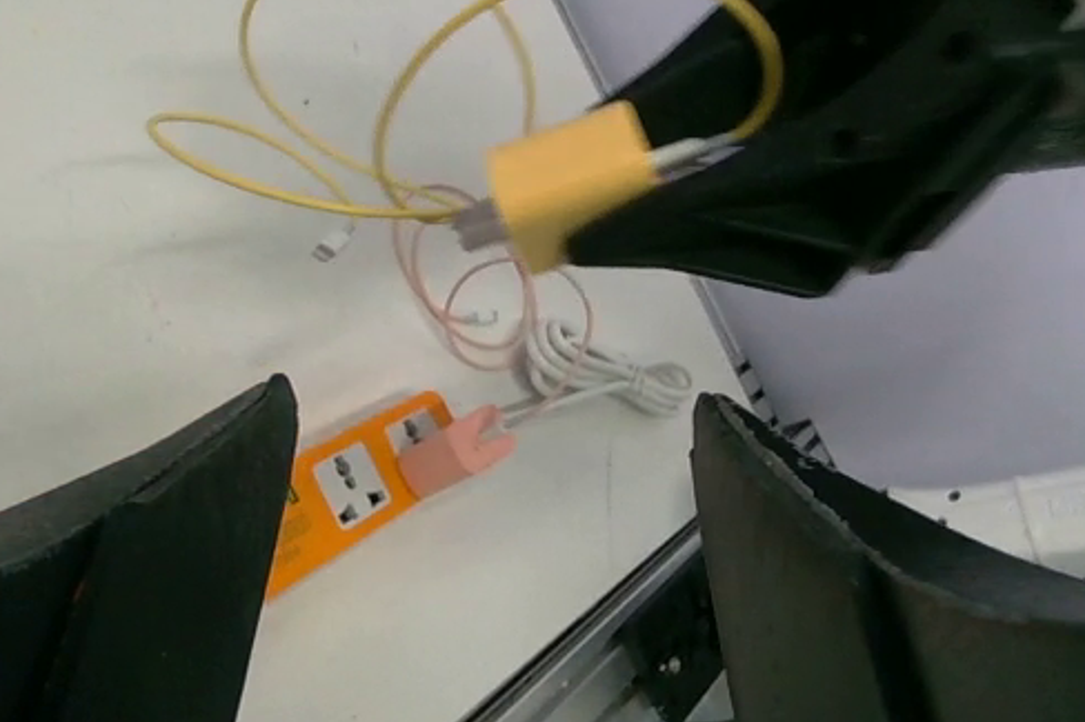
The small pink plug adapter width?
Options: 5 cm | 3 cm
3 cm
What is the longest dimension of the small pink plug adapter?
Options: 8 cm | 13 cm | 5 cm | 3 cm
5 cm
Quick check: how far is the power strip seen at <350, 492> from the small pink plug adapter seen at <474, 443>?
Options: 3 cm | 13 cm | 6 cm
6 cm
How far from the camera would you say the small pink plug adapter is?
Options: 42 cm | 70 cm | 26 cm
42 cm
